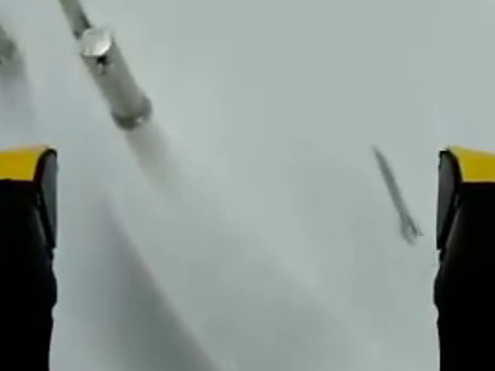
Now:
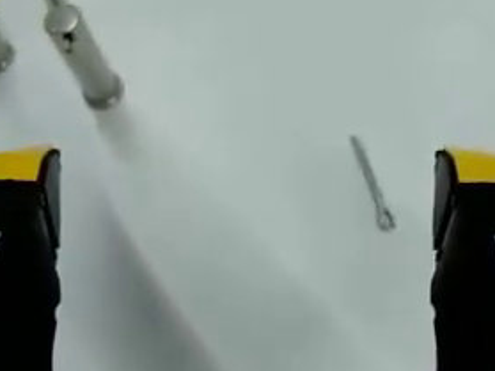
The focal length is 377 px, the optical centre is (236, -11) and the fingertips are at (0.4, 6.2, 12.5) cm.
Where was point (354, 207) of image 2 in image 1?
[370, 219]
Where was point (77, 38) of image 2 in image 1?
[109, 61]
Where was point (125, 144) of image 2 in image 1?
[153, 163]
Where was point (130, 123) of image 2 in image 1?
[158, 142]
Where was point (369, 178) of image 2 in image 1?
[393, 189]
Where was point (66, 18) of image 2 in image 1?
[99, 42]
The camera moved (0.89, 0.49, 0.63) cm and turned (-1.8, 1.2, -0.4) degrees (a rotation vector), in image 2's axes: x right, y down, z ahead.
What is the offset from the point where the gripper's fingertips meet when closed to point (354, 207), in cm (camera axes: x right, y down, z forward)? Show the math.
Same point in image 1: (370, 219)
Lens distortion: too large to triangulate
Estimated depth: about 14.9 cm
Right of the camera: about 5.5 cm
Down from the camera: about 10.2 cm
Offset = (right, down, depth) - fingertips = (5.5, 10.2, 14.9) - (0.4, 6.2, 12.5) = (5.1, 4.0, 2.4) cm
Would the fingertips close on that exact spot? no
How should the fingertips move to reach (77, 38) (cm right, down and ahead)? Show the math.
Same point in image 1: (109, 61)
Lens distortion: too large to triangulate
Estimated depth: about 16.1 cm
Right of the camera: about -7.3 cm
Down from the camera: about 2.2 cm
Offset = (right, down, depth) - fingertips = (-7.3, 2.2, 16.1) - (0.4, 6.2, 12.5) = (-7.7, -4.0, 3.6) cm
Would the fingertips close on that exact spot? no
